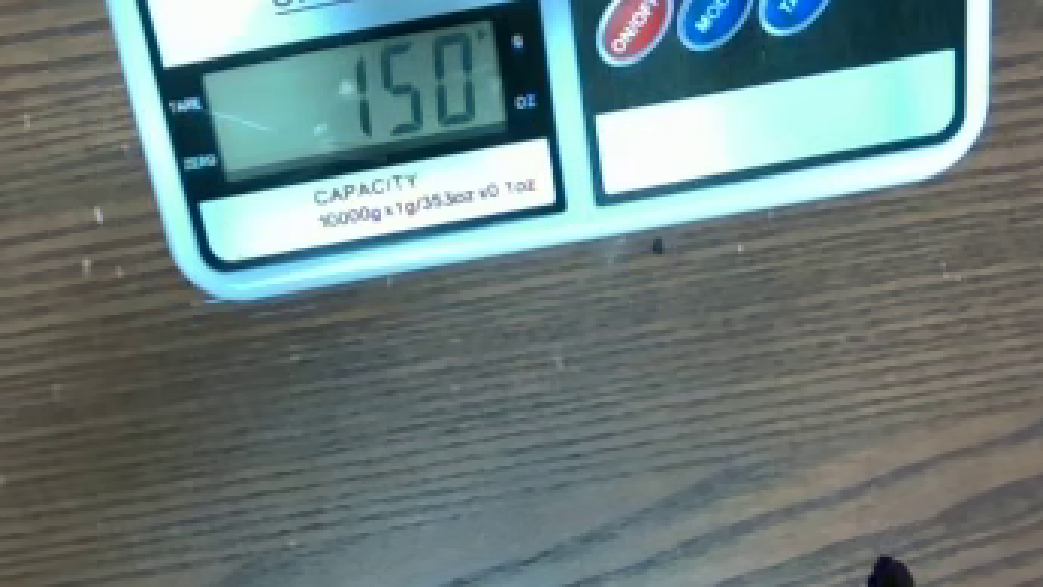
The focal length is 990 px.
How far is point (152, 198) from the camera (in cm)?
19.7
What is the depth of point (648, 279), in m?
0.20
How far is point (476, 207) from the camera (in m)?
0.18
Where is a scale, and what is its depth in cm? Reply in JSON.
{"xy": [539, 4], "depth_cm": 17.1}
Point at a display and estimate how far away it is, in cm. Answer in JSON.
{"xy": [364, 98], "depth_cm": 17.5}
